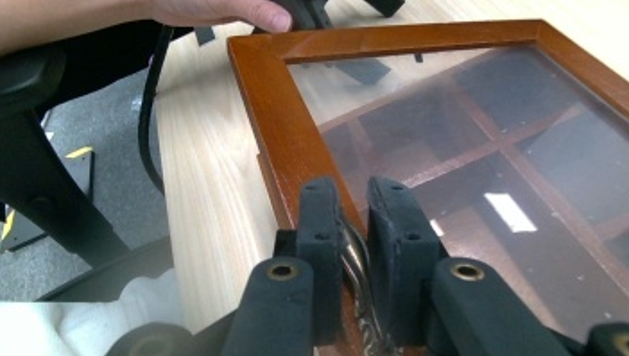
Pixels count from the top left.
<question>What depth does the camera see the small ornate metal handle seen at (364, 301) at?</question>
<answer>approx. 0.098 m</answer>
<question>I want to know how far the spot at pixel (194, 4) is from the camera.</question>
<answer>approx. 0.309 m</answer>
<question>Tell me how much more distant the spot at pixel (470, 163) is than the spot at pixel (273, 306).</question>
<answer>approx. 0.133 m</answer>
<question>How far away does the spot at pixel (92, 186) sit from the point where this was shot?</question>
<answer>approx. 1.466 m</answer>
